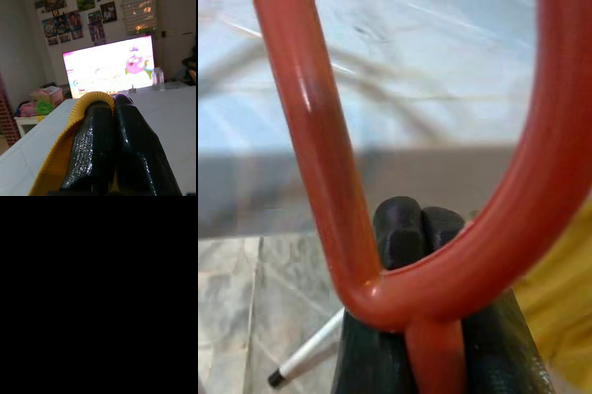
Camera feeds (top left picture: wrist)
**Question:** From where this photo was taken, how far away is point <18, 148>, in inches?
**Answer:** It's roughly 20 in from the lens.

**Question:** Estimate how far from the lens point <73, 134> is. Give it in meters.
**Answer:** It's 0.08 m away.

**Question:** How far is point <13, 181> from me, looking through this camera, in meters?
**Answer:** Roughly 0.36 m from the viewpoint.

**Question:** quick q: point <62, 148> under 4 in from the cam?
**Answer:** yes

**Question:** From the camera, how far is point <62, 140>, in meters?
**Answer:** Roughly 0.08 m from the viewpoint.

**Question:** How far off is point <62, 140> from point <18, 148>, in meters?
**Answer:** They're about 0.50 m apart.

